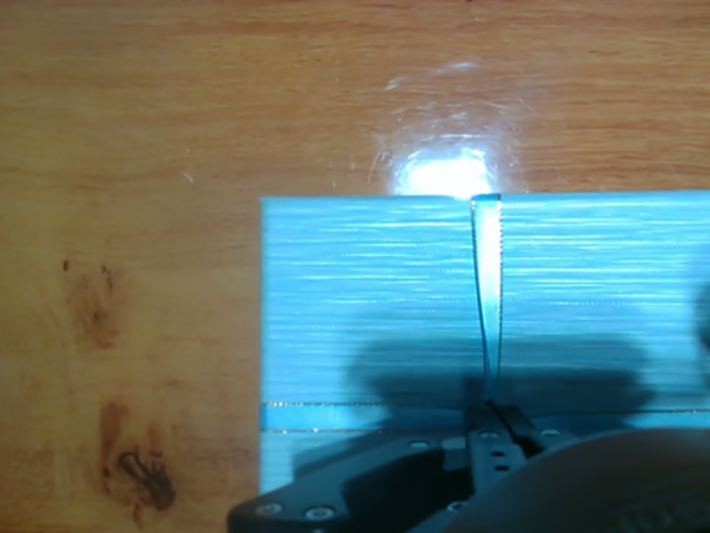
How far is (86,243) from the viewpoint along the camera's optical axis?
336 mm

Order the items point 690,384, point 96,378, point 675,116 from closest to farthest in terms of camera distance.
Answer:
point 690,384, point 675,116, point 96,378

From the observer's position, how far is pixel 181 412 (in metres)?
0.330

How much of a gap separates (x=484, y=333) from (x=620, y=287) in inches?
1.40

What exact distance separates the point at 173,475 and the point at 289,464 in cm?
18.5

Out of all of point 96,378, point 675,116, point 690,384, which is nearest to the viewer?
point 690,384

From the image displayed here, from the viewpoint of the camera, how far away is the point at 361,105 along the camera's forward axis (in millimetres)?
324

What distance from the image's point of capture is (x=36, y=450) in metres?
0.336

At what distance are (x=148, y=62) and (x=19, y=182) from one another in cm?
8.7

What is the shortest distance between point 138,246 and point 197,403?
0.082m

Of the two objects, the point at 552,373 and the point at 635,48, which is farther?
the point at 635,48

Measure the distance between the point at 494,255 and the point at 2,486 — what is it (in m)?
0.292

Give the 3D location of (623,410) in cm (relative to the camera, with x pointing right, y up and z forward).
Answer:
(6.6, -3.5, 16.2)

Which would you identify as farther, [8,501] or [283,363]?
[8,501]

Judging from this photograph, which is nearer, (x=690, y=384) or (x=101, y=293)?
(x=690, y=384)

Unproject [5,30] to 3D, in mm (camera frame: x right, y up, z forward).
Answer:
(-173, 117, 340)

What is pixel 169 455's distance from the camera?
1.085ft

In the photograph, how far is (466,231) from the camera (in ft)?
0.549

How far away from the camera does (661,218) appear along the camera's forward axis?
0.538 ft

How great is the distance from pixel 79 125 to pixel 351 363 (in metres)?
0.236

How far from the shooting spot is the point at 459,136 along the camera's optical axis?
1.048 ft

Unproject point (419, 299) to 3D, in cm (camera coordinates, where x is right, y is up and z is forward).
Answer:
(1.6, -0.8, 16.7)

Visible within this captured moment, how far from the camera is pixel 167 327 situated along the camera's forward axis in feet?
1.089
